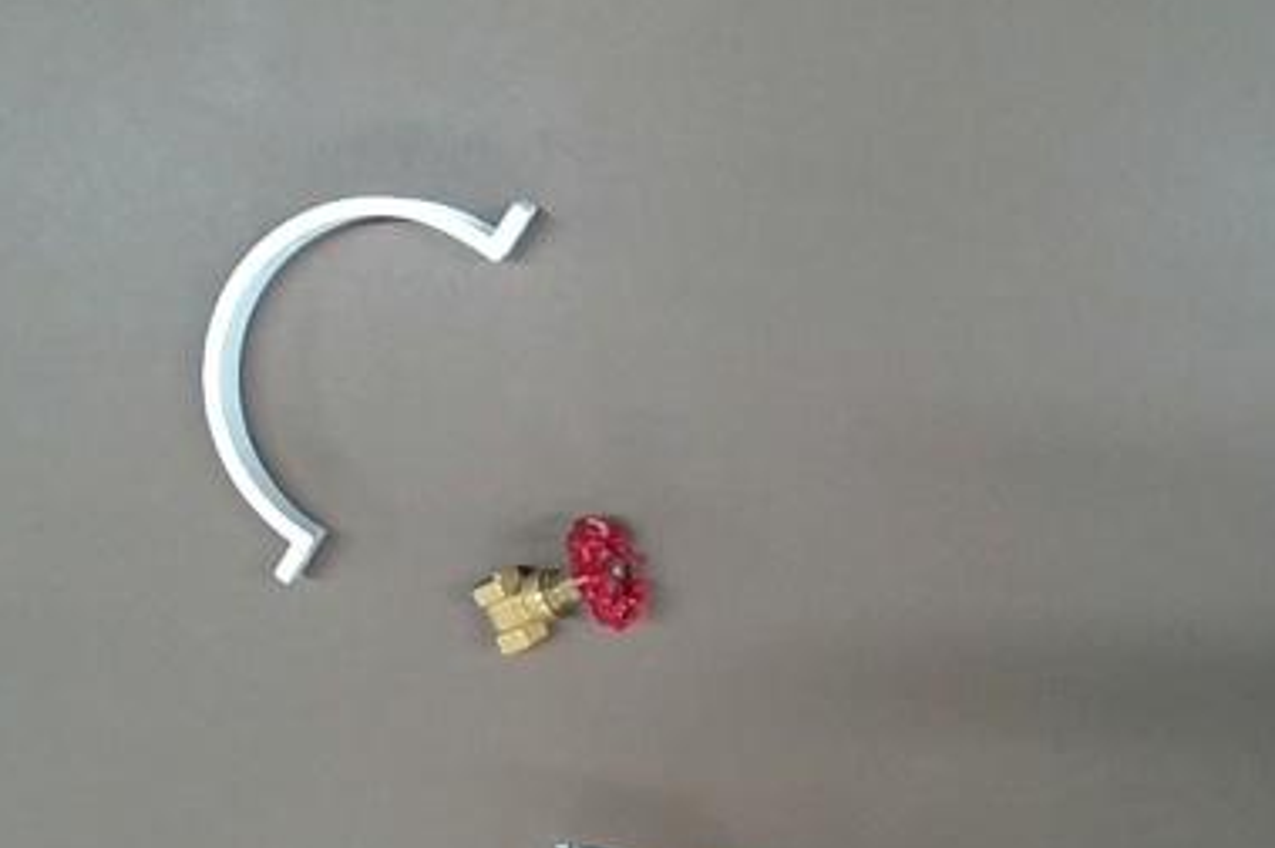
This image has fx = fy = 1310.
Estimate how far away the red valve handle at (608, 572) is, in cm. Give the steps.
Real span ≈ 5.1 cm
Edges: (583, 516), (631, 624)
Apparent span = √((631 - 583)² + (624 - 516)²) = 118 px
Depth = focal length × real span / apparent span = 1310 × 5.1 / 118 = 56.6 cm
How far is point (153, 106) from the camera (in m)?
0.57
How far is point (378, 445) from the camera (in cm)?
59.6
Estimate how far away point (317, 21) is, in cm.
55.6
